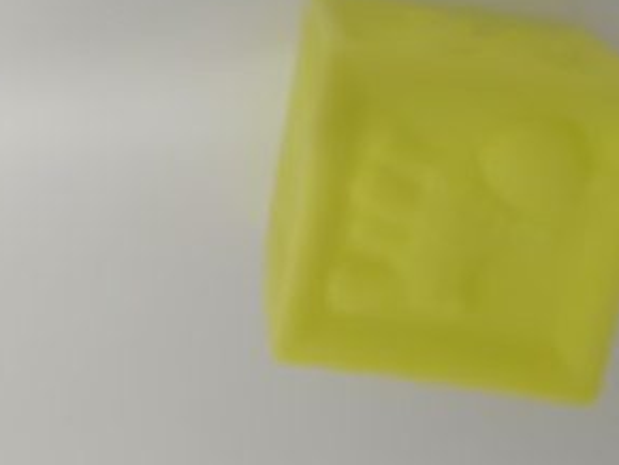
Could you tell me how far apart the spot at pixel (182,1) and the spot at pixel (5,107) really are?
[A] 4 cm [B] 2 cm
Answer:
[A] 4 cm
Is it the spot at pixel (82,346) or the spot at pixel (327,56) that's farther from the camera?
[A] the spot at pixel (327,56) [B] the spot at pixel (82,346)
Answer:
[B] the spot at pixel (82,346)
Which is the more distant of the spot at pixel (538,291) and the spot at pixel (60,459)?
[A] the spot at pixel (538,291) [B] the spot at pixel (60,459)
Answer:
[B] the spot at pixel (60,459)
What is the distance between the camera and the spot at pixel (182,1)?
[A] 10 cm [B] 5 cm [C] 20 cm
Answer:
[C] 20 cm
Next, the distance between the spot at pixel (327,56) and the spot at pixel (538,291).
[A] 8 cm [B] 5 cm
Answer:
[B] 5 cm
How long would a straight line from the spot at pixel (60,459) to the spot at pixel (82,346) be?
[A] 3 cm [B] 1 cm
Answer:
[A] 3 cm
